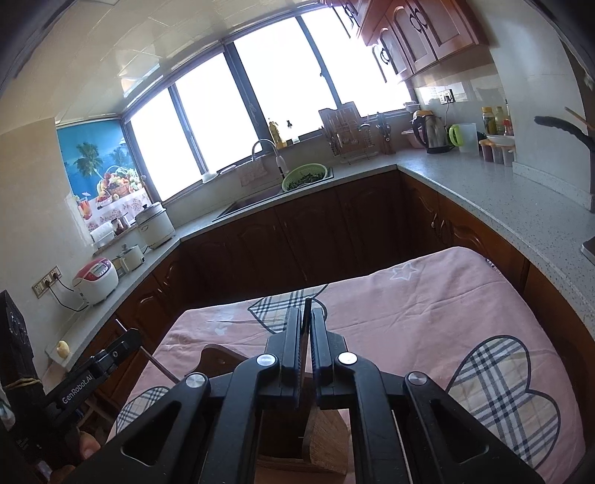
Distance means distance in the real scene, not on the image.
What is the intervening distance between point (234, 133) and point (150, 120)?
98.1 cm

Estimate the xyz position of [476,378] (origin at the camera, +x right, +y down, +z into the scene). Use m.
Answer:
(0.213, 0.151, 0.187)

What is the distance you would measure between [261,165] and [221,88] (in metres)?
0.861

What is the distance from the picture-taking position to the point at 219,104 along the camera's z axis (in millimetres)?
1586

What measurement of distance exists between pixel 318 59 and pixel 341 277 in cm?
172.7

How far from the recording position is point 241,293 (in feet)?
5.126

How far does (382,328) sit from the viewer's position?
32.9 cm

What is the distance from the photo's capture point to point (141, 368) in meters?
0.839

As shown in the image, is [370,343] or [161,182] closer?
[370,343]

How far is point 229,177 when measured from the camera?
1.741 meters

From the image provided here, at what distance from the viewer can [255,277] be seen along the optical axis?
4.894ft

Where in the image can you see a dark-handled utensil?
(307, 311)

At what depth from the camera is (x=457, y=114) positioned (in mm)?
990

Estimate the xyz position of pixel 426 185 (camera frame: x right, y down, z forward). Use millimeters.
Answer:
(477, -263, 756)

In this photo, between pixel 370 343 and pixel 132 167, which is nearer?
pixel 370 343

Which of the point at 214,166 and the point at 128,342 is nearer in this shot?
the point at 128,342

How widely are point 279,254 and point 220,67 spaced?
5.689ft

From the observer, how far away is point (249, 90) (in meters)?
1.507
